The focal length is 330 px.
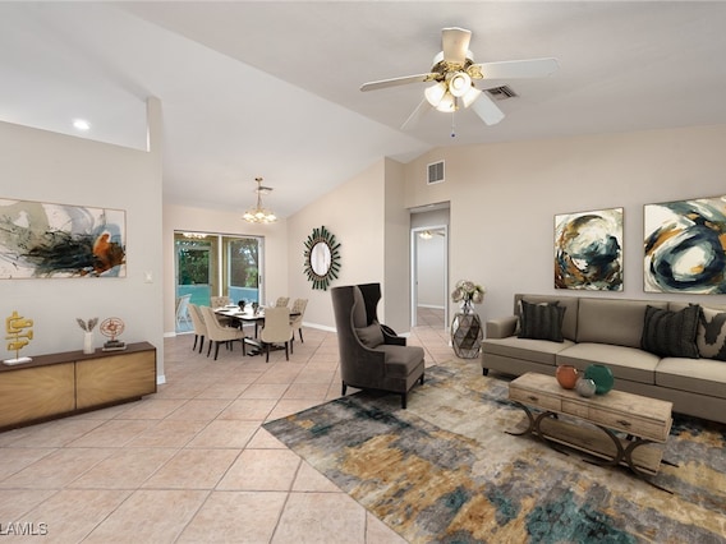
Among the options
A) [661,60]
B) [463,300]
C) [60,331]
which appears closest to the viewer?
[661,60]

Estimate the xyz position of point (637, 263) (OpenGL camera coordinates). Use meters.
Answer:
(3.33, 0.10, -3.92)

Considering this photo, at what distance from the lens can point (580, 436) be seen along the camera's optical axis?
99.0 inches

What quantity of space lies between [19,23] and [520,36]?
397 centimetres

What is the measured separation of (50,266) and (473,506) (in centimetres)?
428

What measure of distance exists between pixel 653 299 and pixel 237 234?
757 centimetres

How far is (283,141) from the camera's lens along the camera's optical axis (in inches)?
195

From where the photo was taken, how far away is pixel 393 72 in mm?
3015

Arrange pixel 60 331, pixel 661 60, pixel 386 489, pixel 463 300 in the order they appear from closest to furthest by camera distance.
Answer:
pixel 386 489, pixel 661 60, pixel 60 331, pixel 463 300

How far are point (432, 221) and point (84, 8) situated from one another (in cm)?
602

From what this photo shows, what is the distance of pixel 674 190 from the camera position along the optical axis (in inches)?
145

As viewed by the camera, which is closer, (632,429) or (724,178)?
(632,429)

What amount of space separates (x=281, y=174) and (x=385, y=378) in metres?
4.37

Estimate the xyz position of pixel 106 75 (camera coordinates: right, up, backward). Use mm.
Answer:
(-2600, 1990, -3372)

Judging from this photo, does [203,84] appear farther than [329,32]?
Yes

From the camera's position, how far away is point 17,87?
11.3 feet

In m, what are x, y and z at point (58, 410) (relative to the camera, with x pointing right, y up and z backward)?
(-2.76, -1.26, -3.01)

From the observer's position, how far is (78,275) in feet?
11.4

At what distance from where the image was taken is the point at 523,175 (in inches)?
191

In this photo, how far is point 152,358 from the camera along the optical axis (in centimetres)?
351

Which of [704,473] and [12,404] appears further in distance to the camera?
[12,404]

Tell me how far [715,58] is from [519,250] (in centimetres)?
284

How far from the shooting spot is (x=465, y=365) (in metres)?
4.62
